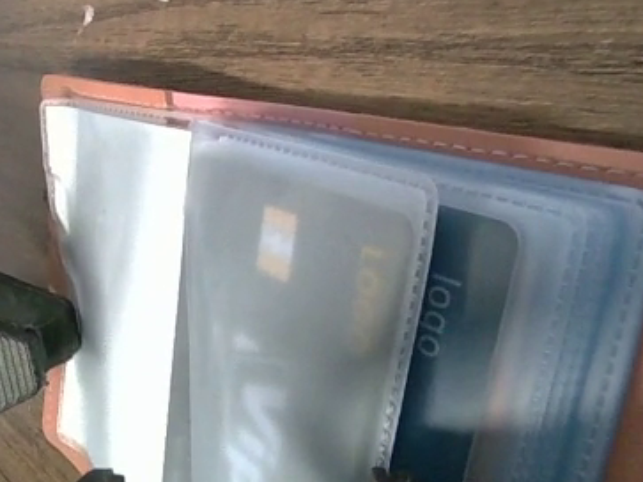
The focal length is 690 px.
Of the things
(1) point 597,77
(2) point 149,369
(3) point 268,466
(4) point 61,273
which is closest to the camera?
(1) point 597,77

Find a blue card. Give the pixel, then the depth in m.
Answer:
[463, 351], 0.091 m

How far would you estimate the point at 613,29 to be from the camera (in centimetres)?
8.9

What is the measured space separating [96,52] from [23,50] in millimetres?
43

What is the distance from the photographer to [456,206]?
0.090 metres

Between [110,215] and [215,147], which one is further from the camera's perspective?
[110,215]

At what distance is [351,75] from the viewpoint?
0.116 meters

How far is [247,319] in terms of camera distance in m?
0.114

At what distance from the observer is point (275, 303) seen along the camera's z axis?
0.360 ft

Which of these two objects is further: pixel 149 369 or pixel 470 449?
pixel 149 369

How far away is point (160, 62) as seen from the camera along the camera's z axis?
0.151 meters

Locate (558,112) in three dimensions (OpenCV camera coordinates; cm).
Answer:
(3.0, -1.6, 9.3)

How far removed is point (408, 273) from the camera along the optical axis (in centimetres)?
9.3

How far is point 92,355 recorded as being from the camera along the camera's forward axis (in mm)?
165

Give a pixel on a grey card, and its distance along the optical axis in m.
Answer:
(294, 369), 0.108 m

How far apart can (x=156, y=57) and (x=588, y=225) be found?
0.104m

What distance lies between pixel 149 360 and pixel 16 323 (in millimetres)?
49

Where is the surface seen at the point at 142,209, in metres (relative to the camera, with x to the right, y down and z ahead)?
(-0.037, -0.006, 0.140)
